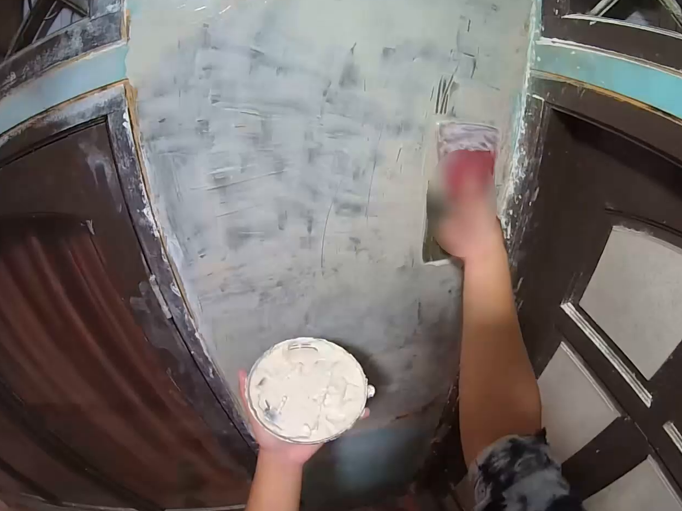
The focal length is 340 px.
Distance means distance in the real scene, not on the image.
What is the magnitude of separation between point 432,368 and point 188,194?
70.6 centimetres

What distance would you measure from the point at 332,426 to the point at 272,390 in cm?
9.3

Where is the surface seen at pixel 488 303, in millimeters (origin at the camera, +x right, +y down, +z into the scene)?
(181, 60, 384)

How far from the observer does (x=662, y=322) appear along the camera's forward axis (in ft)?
1.080

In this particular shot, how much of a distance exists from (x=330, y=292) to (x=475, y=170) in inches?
12.44

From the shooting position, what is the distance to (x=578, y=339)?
53.3cm

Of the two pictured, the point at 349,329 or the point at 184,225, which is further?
the point at 349,329

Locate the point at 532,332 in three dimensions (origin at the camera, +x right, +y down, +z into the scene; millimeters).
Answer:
(431, 177, 661)

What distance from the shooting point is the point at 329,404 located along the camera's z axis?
393mm

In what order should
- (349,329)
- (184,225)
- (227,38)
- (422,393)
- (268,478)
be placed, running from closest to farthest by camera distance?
(227,38) → (268,478) → (184,225) → (349,329) → (422,393)

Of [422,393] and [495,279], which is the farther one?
[422,393]

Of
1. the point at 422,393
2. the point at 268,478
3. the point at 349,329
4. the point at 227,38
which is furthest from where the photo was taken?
the point at 422,393

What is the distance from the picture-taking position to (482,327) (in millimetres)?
378

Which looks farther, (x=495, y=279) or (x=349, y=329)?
(x=349, y=329)

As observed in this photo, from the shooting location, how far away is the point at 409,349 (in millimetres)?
734

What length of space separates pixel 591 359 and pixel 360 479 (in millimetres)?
1181

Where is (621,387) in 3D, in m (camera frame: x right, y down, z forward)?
(0.498, 0.244, 0.411)

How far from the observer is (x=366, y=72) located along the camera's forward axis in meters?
0.387

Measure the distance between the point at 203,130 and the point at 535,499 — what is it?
21.52 inches

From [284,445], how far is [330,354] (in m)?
0.142

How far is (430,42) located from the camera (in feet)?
1.233

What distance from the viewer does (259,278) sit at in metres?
0.526

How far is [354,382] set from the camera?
16.36 inches
